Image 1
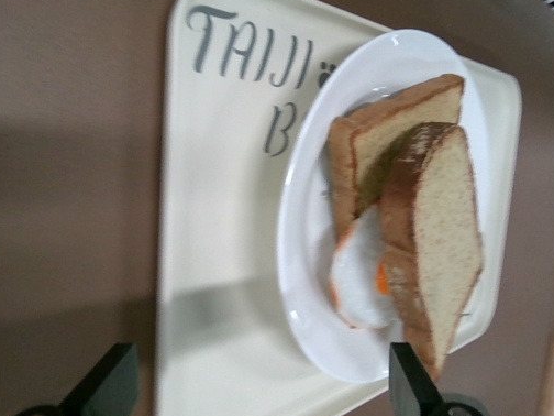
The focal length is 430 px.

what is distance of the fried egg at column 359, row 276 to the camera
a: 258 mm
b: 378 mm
a
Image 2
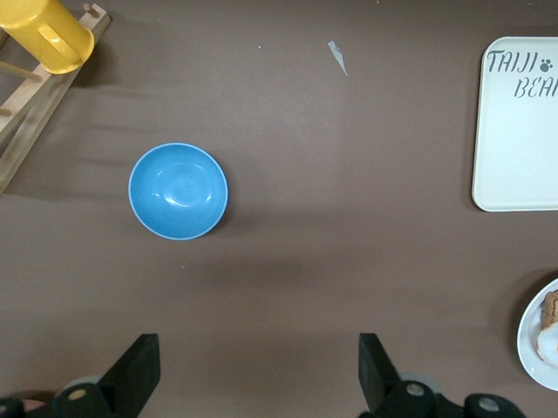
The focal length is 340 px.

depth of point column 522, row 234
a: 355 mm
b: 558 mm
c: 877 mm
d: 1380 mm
b
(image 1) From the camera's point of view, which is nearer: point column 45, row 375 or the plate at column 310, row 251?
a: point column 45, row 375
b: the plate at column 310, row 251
a
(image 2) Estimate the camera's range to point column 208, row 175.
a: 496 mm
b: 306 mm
a
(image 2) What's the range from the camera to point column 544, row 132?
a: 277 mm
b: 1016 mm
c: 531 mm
c
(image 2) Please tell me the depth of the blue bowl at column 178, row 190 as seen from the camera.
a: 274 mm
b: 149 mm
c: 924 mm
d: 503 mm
d
